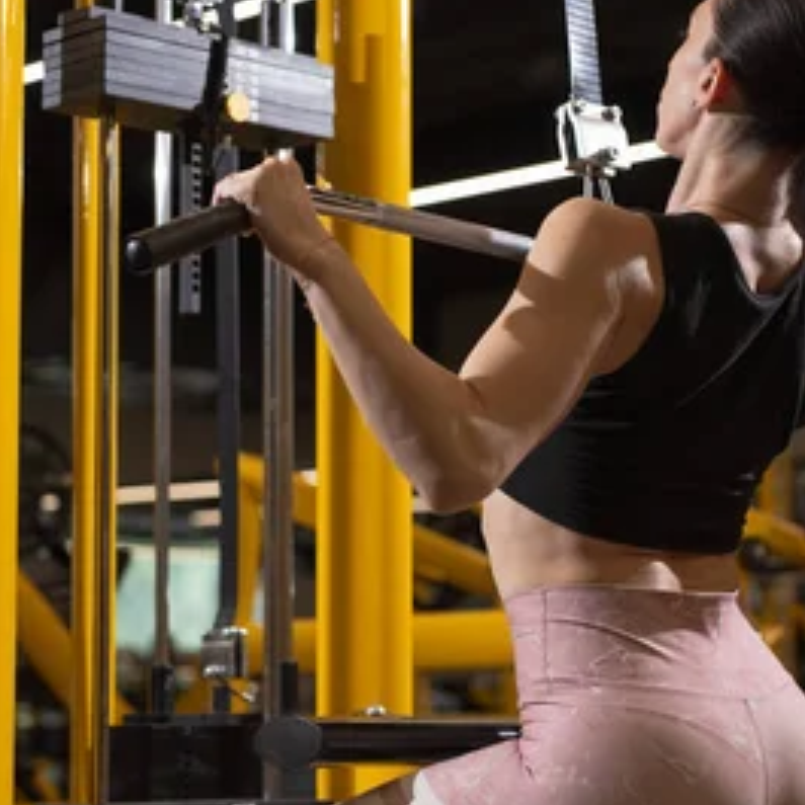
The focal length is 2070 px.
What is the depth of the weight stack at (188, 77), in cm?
221.5
